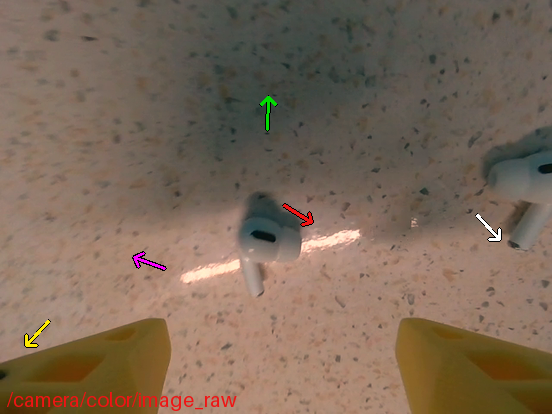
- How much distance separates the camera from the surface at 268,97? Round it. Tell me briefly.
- The surface at 268,97 sits 4 inches from the camera.
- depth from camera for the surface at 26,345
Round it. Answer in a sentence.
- From where the picture was taken, the surface at 26,345 is about 6 inches away.
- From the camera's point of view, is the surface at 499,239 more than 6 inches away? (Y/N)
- N
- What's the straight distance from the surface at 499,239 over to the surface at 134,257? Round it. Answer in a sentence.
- Measured in 3D, the distance from the surface at 499,239 to the surface at 134,257 is 5 inches.
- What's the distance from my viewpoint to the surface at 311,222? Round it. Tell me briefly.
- The depth at the surface at 311,222 is 5 inches.
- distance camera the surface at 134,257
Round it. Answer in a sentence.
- Measured from the camera, the surface at 134,257 is 5 inches away.
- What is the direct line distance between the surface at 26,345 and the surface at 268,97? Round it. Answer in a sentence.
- Measured point to point, the surface at 26,345 and the surface at 268,97 are 6 inches apart.
